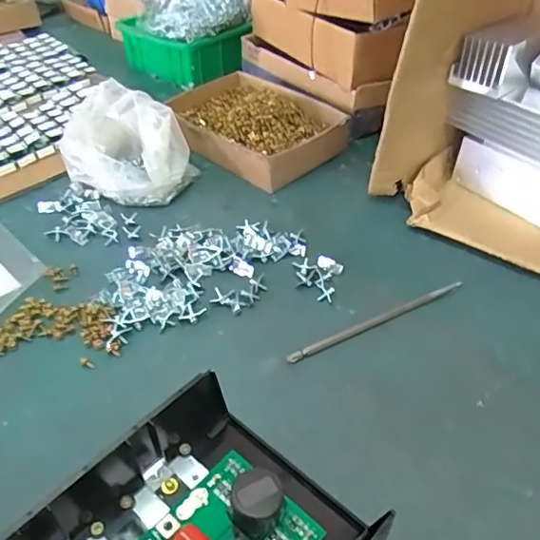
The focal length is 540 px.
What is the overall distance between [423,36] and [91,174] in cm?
38.2

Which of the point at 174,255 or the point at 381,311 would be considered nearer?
the point at 381,311

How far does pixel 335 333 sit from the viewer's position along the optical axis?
0.474 metres

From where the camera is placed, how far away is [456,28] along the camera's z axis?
1.720 ft

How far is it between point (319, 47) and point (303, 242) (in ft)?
0.906

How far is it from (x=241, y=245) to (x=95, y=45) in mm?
653

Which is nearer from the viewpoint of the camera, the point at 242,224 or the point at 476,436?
the point at 476,436

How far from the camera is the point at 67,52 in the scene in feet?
2.974

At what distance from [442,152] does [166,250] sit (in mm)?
328

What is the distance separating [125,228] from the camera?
1.926 feet

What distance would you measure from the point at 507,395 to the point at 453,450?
6.9 cm

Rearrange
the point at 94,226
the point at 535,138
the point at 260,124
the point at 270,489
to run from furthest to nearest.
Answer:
the point at 260,124 > the point at 94,226 > the point at 535,138 > the point at 270,489

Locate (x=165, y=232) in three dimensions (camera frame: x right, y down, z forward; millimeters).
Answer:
(-108, -39, 566)

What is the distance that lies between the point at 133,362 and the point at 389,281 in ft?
0.807

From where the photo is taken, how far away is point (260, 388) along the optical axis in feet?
1.430

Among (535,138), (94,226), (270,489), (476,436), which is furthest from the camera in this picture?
(94,226)

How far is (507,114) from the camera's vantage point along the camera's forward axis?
54.8 centimetres

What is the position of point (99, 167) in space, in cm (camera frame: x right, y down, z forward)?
(-19.5, -11.7, 62.3)

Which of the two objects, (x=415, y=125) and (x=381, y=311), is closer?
(x=381, y=311)

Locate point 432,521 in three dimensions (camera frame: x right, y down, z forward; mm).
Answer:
(106, 165, 357)

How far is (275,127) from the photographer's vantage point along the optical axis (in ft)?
2.175

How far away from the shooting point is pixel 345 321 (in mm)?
485

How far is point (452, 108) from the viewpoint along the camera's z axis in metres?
0.595
